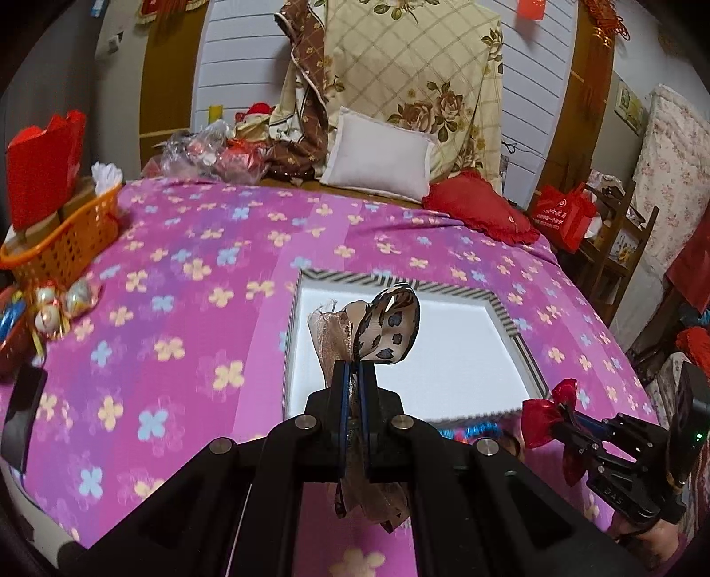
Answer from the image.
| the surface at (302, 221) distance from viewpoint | 57.6 cm. |
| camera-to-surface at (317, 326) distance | 14.2 cm. |
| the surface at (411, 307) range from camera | 12.3 cm. |
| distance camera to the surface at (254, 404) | 25.1 cm. |
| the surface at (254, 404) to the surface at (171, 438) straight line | 9.9 cm. |
